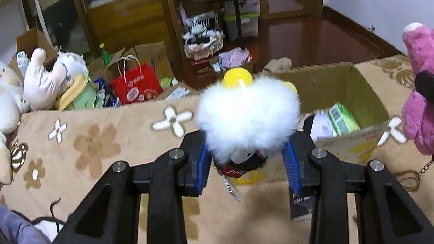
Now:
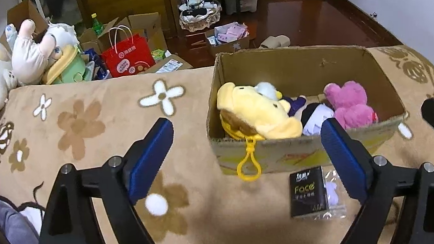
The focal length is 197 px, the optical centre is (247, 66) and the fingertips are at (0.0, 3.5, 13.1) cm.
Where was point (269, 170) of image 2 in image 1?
[270, 179]
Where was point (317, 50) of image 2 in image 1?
[307, 70]
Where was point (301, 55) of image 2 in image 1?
[294, 76]
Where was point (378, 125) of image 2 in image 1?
[362, 132]
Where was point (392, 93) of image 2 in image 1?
[378, 102]
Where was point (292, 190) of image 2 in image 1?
[291, 195]
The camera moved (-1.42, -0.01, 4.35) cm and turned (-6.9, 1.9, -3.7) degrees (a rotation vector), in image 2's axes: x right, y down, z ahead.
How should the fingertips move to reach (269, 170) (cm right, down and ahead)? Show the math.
In image 1: (270, 179)
Lens distortion: too large to triangulate
Estimated depth ~ 23.9 cm
Right of the camera ~ 3.1 cm
Down from the camera ~ 14.3 cm
Offset = (right, down, depth) - fingertips = (3.1, 14.3, 23.9) - (0.0, 3.5, 13.1) = (3.1, 10.8, 10.8) cm
If I closed now, would that point be between the fingertips? no
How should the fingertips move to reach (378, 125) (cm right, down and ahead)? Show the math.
In image 1: (362, 132)
Lens distortion: too large to triangulate
Estimated depth ~ 17.6 cm
Right of the camera ~ 14.6 cm
Down from the camera ~ 6.7 cm
Offset = (right, down, depth) - fingertips = (14.6, 6.7, 17.6) - (0.0, 3.5, 13.1) = (14.6, 3.2, 4.5) cm
If I closed now, would that point be between the fingertips? no
